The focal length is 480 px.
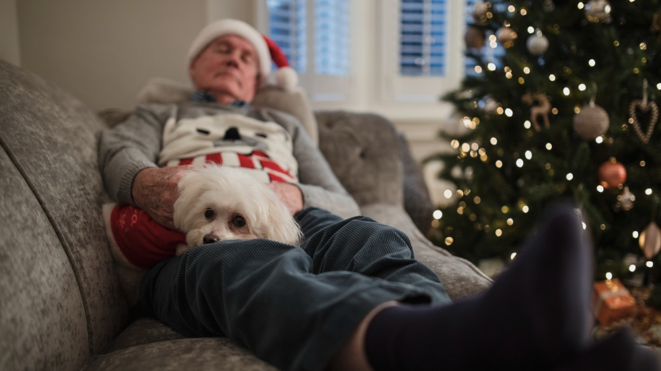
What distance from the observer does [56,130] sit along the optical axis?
1.22m

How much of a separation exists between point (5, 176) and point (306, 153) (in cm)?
103

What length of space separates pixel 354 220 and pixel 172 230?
1.49 feet

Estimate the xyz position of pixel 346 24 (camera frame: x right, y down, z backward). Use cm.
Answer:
(11, -108, -323)

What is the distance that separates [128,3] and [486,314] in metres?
2.24

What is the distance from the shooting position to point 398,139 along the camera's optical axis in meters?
2.38

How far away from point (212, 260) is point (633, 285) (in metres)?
2.37

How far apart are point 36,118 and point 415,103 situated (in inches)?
110

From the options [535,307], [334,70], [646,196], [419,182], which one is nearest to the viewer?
[535,307]

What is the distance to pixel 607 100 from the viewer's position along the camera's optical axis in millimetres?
1967

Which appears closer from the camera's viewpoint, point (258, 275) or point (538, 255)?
point (538, 255)

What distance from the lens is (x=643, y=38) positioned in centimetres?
200

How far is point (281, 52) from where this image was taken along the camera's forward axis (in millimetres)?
2229

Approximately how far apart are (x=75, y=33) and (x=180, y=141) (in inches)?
43.3

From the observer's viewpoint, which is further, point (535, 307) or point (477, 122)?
point (477, 122)

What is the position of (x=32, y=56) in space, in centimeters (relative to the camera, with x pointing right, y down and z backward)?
(-133, -58, -217)

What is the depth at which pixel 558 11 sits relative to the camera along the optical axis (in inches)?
83.0

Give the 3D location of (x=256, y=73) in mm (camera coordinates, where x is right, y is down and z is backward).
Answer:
(-320, -484, -2082)

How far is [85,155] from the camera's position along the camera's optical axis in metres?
1.31

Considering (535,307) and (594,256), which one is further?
(594,256)

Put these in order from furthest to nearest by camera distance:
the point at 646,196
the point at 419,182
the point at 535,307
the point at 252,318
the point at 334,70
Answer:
the point at 334,70 > the point at 419,182 > the point at 646,196 > the point at 252,318 > the point at 535,307

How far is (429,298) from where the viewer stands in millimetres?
824

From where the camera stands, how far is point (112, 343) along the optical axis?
3.60ft
